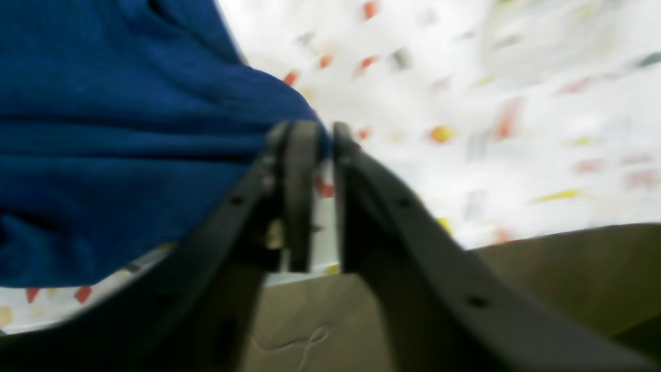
Farther one, point (12, 21) or point (616, 218)?
[A] point (616, 218) [B] point (12, 21)
Answer:
A
I'd like to know the distance between point (12, 21) and point (96, 280).
[A] 7.8 in [B] 4.4 in
Answer:
B
Please tell me the depth of point (540, 79) as seen from the camera.
[A] 19.6 in [B] 11.3 in [C] 6.5 in
Answer:
C
Could you estimate how far point (286, 338) is from the camera?
[A] 82.6 in [B] 41.8 in [C] 21.1 in [D] 10.7 in
Answer:
B
